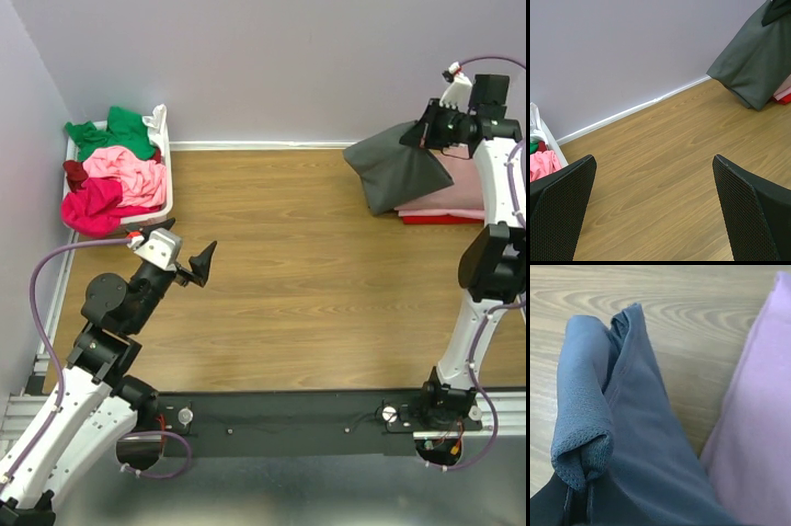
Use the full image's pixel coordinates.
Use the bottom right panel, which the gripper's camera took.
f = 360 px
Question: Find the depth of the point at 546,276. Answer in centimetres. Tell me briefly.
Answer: Close to 44.4 cm.

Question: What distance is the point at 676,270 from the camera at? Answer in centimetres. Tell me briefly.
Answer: The camera is 39.7 cm from the point at 676,270.

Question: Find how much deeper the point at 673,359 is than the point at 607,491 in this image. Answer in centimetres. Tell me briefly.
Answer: It's 28.6 cm deeper.

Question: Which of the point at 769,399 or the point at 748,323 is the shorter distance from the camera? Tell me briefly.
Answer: The point at 769,399.

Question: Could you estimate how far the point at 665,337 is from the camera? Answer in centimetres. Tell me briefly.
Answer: Around 38.9 cm.

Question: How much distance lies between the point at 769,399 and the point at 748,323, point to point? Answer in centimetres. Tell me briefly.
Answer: That's roughly 10.8 cm.

